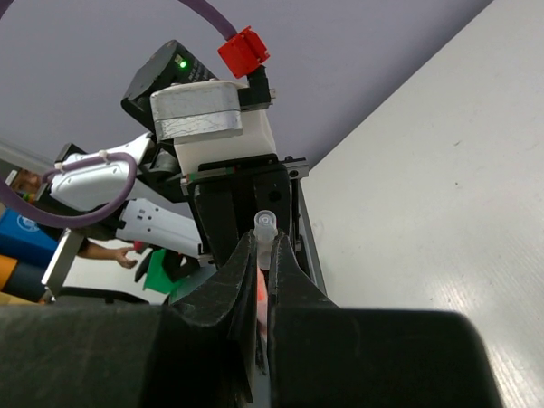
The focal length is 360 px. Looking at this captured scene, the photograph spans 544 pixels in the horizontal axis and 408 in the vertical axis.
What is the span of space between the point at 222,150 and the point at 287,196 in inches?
1.92

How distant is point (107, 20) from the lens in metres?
0.61

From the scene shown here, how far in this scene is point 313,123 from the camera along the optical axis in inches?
31.06

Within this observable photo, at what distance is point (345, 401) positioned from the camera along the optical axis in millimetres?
30

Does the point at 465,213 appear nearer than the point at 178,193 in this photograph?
No

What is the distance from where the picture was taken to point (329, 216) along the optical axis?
706 millimetres

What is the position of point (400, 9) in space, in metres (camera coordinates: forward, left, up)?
(0.643, -0.238, 0.361)

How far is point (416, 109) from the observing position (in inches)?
25.13

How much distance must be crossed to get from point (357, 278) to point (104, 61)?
59.6 centimetres

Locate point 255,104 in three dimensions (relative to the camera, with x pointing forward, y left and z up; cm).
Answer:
(18.1, 0.8, 5.1)

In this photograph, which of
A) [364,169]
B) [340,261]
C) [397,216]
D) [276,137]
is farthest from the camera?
[276,137]

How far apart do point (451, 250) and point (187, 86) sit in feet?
1.41

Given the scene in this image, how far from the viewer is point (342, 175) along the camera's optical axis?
72.8cm

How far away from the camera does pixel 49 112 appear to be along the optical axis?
713 mm

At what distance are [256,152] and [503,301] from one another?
35.2cm

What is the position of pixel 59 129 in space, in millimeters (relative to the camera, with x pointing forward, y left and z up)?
(740, 442, 154)

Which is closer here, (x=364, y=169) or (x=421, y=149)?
(x=421, y=149)

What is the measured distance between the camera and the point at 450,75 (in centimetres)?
60.8

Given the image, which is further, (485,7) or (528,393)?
(485,7)

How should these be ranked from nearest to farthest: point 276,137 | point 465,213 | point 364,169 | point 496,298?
point 496,298 < point 465,213 < point 364,169 < point 276,137

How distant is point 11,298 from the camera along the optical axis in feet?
7.29

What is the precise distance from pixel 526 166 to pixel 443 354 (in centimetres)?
51.3

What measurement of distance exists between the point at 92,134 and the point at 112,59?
17.8 centimetres
